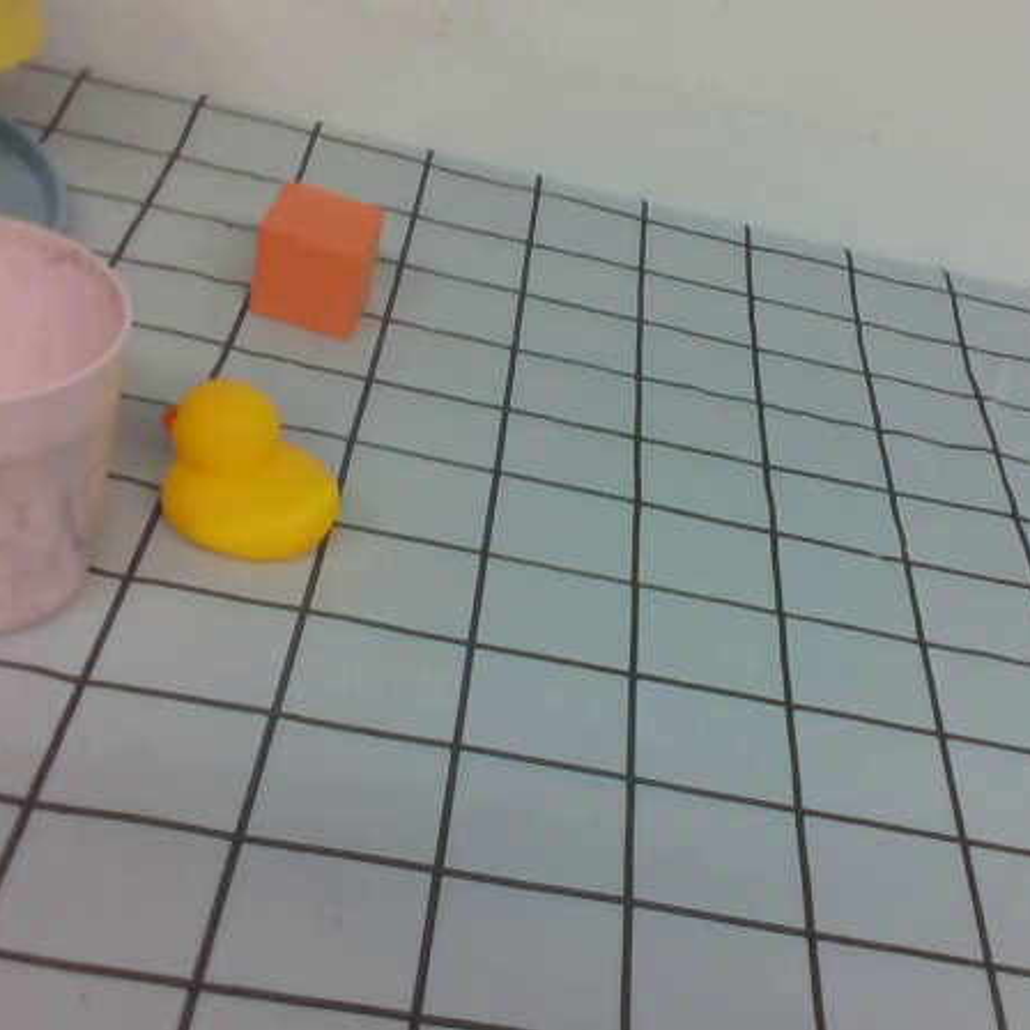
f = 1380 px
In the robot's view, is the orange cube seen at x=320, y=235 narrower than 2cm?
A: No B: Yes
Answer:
A
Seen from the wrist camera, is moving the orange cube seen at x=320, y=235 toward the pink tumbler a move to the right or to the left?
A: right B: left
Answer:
B
